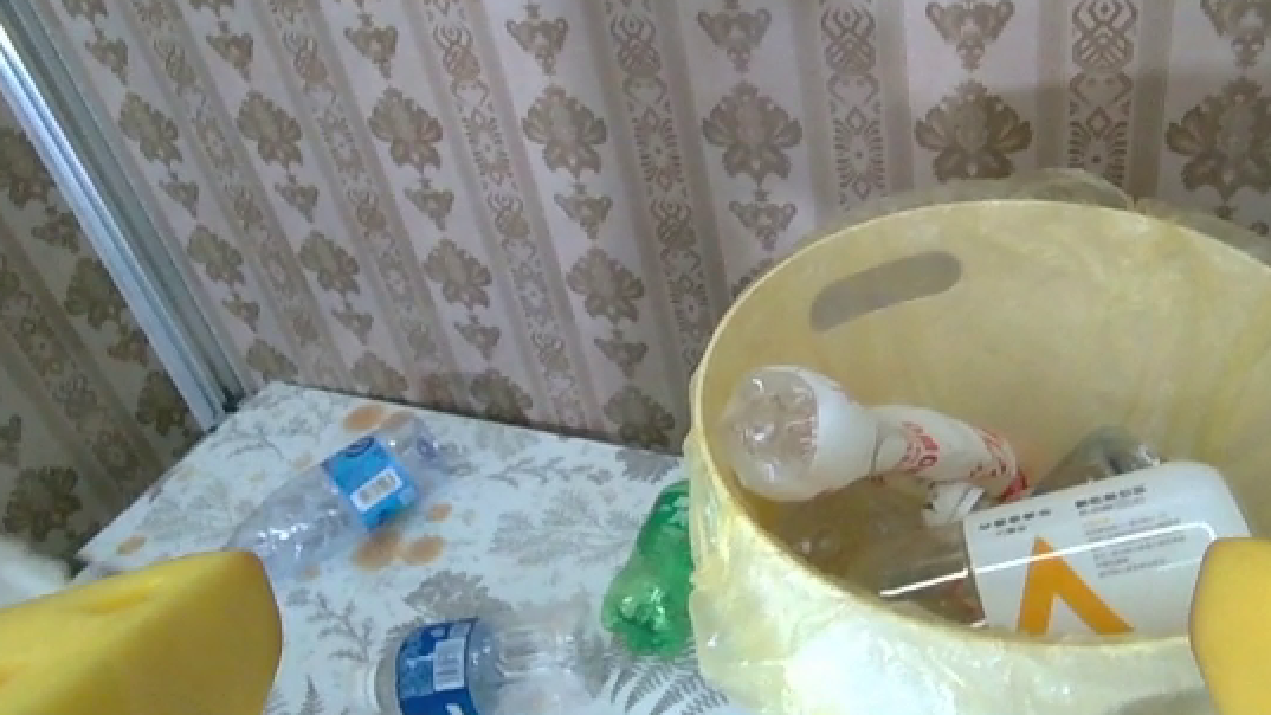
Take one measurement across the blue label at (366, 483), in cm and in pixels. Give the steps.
True size ≈ 4.6 cm
Endpoints: (347, 498), (396, 462)
Size in pixels = √((396 − 347)² + (498 − 462)²) = 61 px
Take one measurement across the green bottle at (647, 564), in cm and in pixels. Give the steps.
True size ≈ 9.0 cm
Endpoints: (645, 652), (649, 514)
Size in pixels = √((649 − 645)² + (652 − 514)²) = 138 px
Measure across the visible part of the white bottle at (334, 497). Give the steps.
True size ≈ 7.2 cm
Endpoints: (317, 468), (360, 541)
Size in pixels = √((360 − 317)² + (541 − 468)²) = 85 px
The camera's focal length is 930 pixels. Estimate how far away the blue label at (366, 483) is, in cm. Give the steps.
Distance = focal length × true size / size in pixels = 930 × 4.6 / 61 = 70.1 cm
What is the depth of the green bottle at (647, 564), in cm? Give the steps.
Distance = focal length × true size / size in pixels = 930 × 9.0 / 138 = 60.7 cm
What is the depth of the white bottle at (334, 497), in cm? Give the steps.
Distance = focal length × true size / size in pixels = 930 × 7.2 / 85 = 78.8 cm
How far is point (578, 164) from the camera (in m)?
0.673
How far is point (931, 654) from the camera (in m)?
0.272
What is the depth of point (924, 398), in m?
0.526
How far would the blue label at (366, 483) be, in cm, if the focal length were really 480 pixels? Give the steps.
Distance = focal length × true size / size in pixels = 480 × 4.6 / 61 = 36.2 cm
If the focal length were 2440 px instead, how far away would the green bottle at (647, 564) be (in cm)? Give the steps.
Distance = focal length × true size / size in pixels = 2440 × 9.0 / 138 = 159.1 cm
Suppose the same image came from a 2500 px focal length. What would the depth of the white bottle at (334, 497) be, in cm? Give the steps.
Distance = focal length × true size / size in pixels = 2500 × 7.2 / 85 = 211.8 cm
